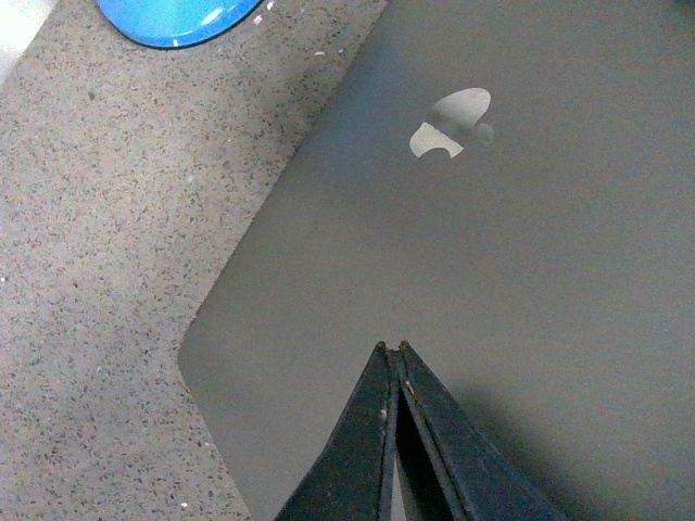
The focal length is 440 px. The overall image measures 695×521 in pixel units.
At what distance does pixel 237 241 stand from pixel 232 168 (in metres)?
0.044

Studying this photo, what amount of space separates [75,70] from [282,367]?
0.836 feet

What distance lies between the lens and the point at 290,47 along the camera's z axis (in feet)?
0.852

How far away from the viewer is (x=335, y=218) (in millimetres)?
225

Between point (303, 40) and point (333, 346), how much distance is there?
18.2cm

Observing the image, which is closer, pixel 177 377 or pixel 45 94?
pixel 177 377

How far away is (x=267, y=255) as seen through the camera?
0.230m

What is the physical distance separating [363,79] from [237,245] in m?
0.115

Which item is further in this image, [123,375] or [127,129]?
[127,129]

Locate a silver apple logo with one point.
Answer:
(451, 122)

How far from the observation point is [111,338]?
247 millimetres

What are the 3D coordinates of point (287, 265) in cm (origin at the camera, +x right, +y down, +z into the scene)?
(-3.1, -0.1, 22.6)

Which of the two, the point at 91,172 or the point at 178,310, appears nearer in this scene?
the point at 178,310

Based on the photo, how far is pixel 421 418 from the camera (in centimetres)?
7.5

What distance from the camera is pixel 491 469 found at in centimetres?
6.4

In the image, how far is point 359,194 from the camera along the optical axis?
223 millimetres

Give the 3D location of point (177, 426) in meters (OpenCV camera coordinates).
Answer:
(-0.089, 0.084, 0.227)

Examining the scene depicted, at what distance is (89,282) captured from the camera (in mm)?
258
